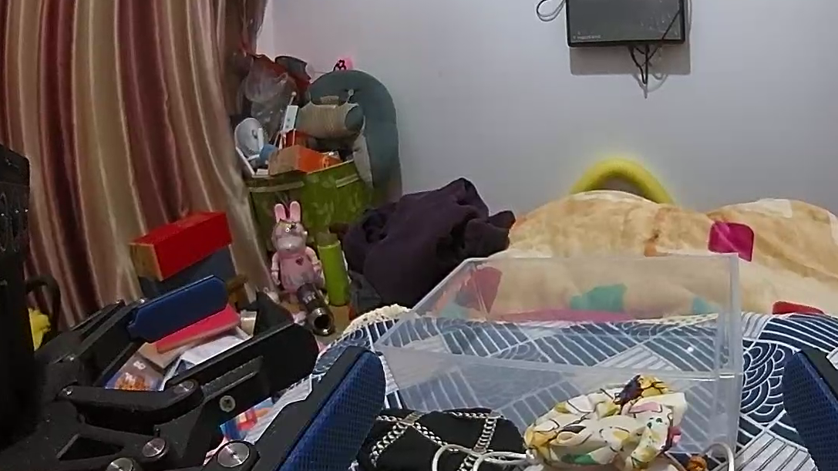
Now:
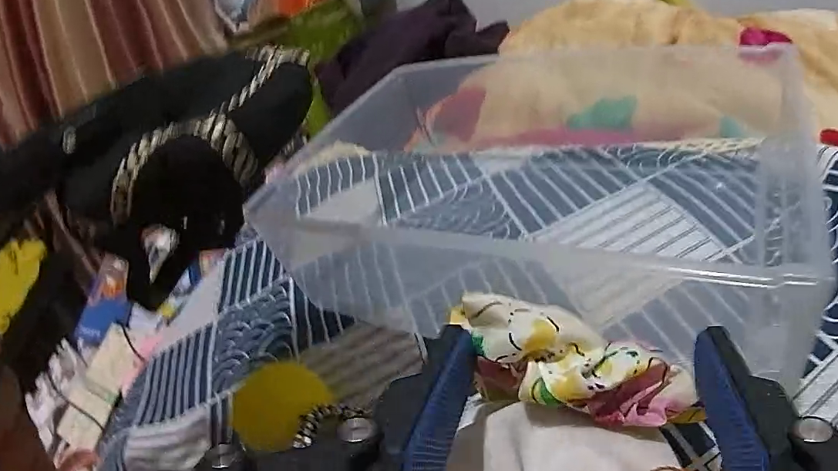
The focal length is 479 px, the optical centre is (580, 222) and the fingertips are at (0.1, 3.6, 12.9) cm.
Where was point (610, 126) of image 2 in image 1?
[606, 307]
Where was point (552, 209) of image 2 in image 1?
[581, 361]
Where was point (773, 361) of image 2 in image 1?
[721, 426]
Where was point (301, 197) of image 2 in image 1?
[391, 339]
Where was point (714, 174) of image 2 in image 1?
[687, 338]
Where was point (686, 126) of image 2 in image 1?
[666, 305]
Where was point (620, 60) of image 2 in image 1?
[612, 254]
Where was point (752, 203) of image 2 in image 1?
[712, 354]
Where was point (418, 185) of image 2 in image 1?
[478, 343]
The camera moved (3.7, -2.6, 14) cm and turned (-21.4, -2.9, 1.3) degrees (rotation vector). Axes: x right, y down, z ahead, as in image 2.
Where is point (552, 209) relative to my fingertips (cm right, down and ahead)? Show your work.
Match in image 1: (581, 361)
Lens distortion: small
Corrected for the turn = (581, 361) rotated by (21.4, 2.9, -1.3) degrees = (606, 178)
Disparity in x = 606 - 552 = 54 px
Pixels from centre = 606 - 580 = 26 px
Depth = (focal length * move right - pixels from centre * move ahead) / disparity = (479 * 3.7 - 26 * 14) / 54 = (1772.3 - 364) / 54 = 1408.3 / 54 = 26.1 cm
Right of the camera = (x - centre x) * depth / focal length = (552 - 580) * 26.1 / 479 = -1.5 cm
Down from the camera = (y - centre y) * depth / focal length = (209 - 222) * 26.1 / 479 = -0.7 cm
From the fingertips = (right, down, depth) - fingertips = (-1.5, -0.7, 26.1) - (0.1, 3.6, 12.9) = (-1.6, -4.3, 13.2) cm
Between the fingers? no
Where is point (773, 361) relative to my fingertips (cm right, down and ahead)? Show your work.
Match in image 1: (721, 426)
Lens distortion: too large to triangulate
Estimated depth ~ 13.8 cm
Right of the camera ~ 6.1 cm
Down from the camera ~ 4.4 cm
From the fingertips = (right, down, depth) - fingertips = (6.1, 4.4, 13.8) - (0.1, 3.6, 12.9) = (6.0, 0.8, 0.9) cm
Between the fingers? no
